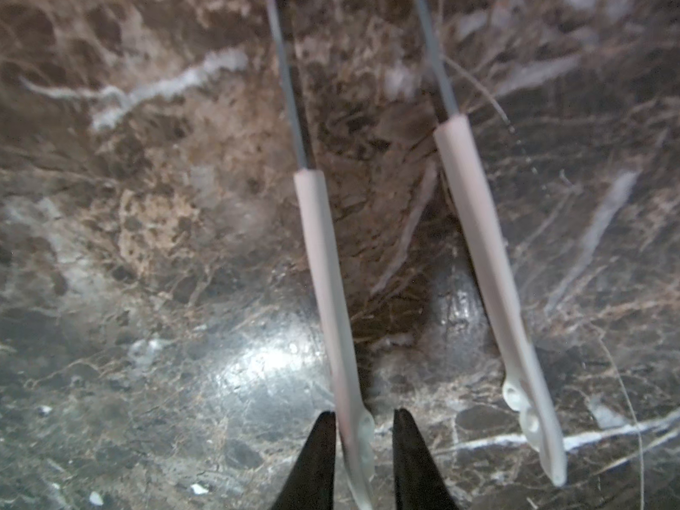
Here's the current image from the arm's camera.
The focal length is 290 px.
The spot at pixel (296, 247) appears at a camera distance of 9 cm.
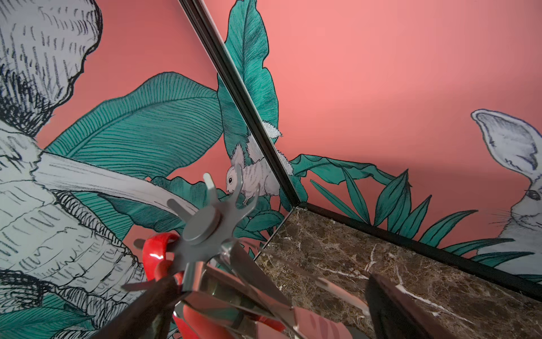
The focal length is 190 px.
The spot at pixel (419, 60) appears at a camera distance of 25 cm.
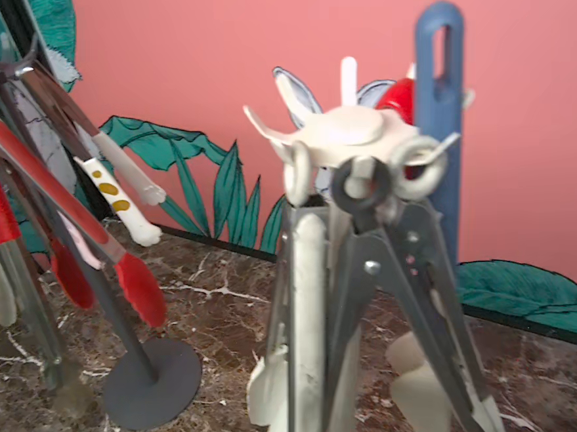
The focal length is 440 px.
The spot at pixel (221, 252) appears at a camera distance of 79 cm.
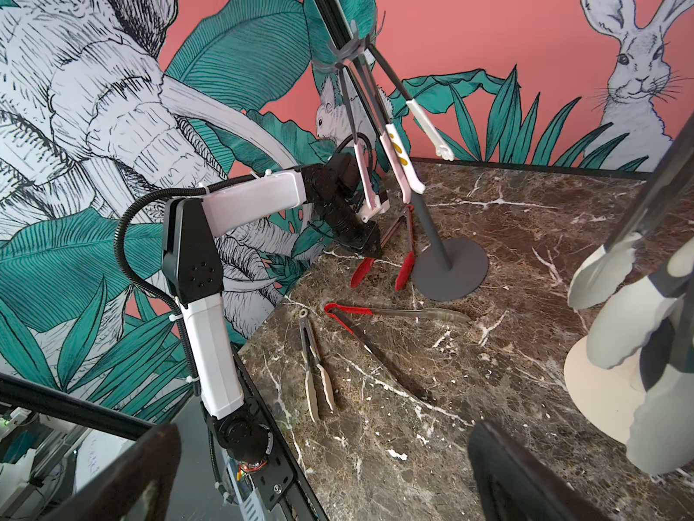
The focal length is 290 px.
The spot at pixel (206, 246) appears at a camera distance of 37 cm.
